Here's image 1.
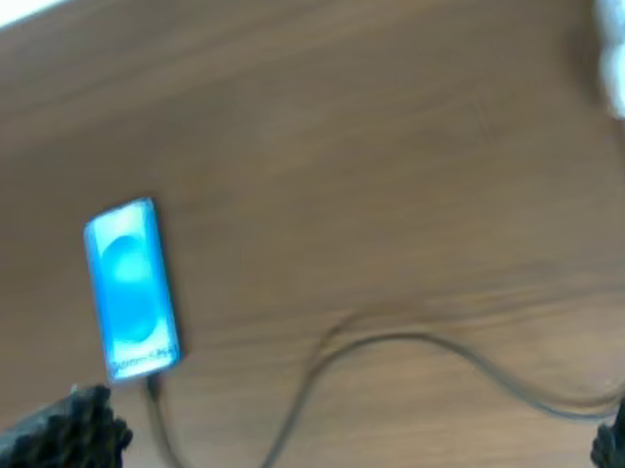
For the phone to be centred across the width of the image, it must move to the right.
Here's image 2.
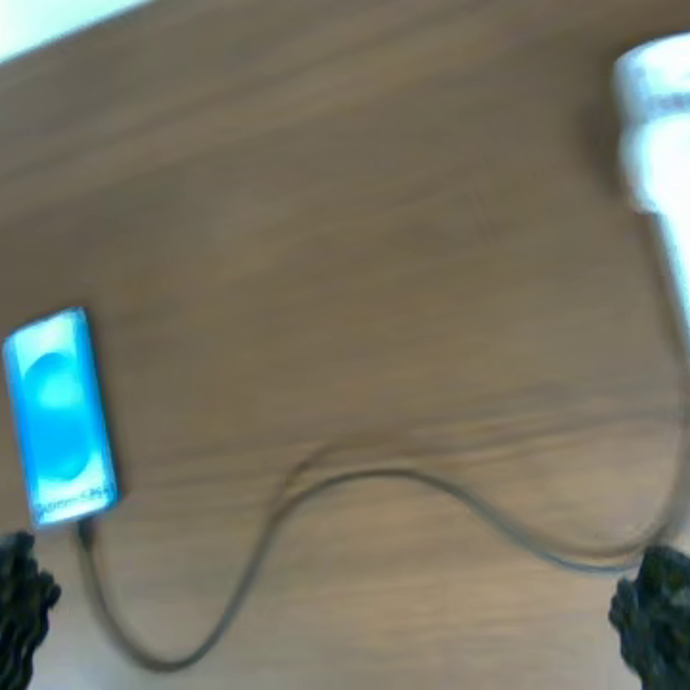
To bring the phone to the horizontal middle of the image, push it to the right.
